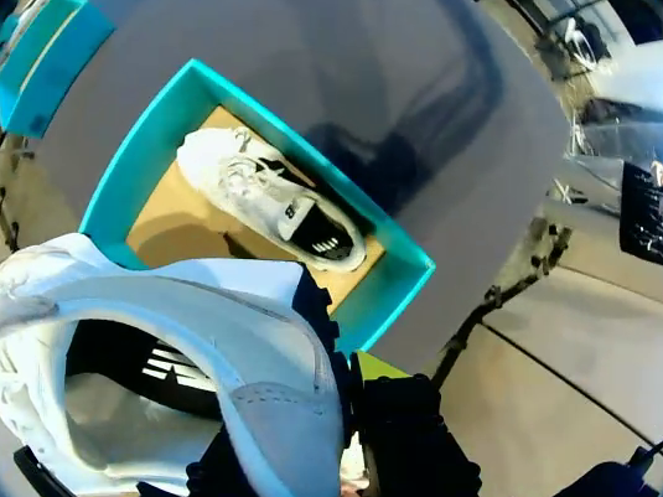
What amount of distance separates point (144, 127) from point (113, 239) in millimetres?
198

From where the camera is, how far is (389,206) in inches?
16.15

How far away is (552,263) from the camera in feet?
4.509

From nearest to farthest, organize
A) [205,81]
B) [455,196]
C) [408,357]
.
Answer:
[205,81], [455,196], [408,357]

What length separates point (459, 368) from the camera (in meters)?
1.235

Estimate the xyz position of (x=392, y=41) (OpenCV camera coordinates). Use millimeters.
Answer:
(110, -381, 361)

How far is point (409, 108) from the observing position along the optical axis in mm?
387

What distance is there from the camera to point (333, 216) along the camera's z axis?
32.4 centimetres

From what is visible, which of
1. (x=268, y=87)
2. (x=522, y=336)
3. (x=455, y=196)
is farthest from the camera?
(x=522, y=336)

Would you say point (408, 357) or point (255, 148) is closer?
point (255, 148)

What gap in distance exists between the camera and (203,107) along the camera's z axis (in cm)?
30.8

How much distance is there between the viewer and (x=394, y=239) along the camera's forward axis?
0.307m

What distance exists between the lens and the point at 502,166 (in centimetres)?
43.2

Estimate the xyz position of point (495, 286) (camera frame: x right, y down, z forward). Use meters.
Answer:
(0.944, 0.220, 1.292)

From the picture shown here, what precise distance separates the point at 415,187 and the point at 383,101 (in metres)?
0.157

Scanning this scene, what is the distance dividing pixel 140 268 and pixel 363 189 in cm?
38.3

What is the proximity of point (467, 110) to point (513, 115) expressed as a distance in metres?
0.143

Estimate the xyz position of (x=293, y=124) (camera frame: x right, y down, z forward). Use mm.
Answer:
(-59, -190, 368)

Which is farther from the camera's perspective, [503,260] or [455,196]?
[503,260]

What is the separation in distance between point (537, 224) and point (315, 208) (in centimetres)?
174.7

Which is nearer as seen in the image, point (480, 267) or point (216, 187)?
point (216, 187)

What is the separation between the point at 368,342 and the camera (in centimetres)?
28.7

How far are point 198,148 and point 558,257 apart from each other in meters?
2.105
